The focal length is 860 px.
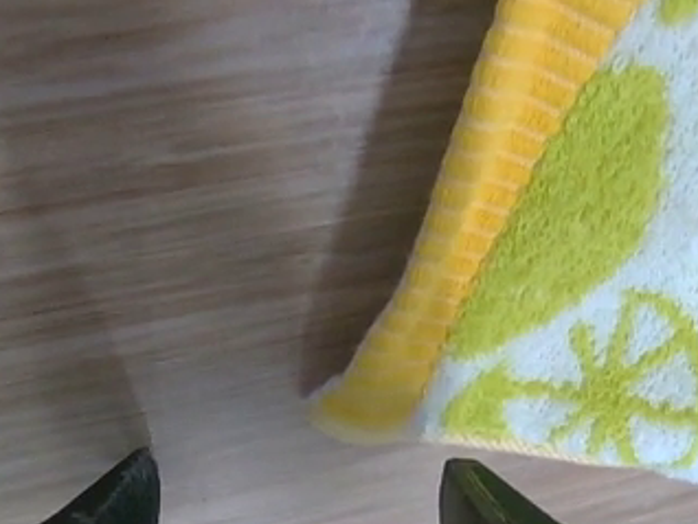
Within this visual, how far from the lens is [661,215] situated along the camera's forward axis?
0.138 metres

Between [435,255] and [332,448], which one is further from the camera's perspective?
[332,448]

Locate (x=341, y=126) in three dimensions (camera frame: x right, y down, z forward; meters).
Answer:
(-0.001, -0.020, 0.129)

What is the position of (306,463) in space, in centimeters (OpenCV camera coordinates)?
(-0.8, 3.7, 15.7)

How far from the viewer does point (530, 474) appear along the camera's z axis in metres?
0.175

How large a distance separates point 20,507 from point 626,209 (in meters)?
0.111

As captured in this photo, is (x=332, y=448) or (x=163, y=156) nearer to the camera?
(x=163, y=156)

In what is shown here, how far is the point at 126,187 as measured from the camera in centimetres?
12.4

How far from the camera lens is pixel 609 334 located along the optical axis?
0.152 meters

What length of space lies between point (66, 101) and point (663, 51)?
0.081 meters

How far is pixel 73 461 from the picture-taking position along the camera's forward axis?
142mm

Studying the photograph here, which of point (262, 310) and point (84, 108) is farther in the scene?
point (262, 310)

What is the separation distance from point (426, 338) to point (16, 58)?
74 millimetres

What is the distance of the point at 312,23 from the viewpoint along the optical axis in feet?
0.399

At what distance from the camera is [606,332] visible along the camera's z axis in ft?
0.498

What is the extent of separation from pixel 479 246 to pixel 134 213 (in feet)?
0.172

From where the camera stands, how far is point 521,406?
0.159m

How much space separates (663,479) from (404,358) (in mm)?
82

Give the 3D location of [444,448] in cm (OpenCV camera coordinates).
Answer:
(1.8, 3.6, 16.5)

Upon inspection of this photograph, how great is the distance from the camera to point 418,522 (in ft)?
0.565
